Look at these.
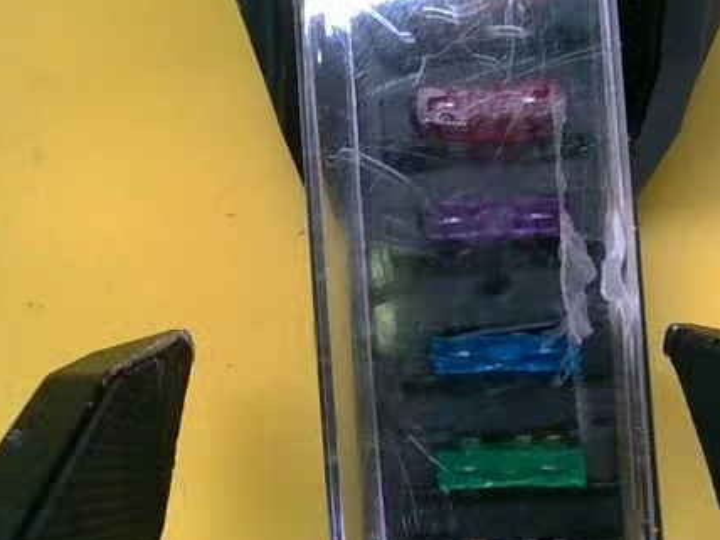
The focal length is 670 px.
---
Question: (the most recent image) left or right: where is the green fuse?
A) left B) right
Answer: B

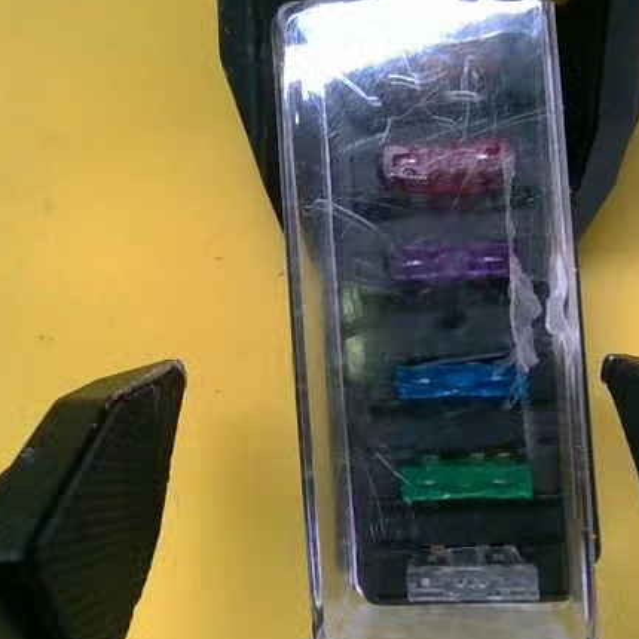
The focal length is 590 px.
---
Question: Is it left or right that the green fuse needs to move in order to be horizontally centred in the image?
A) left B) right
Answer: A

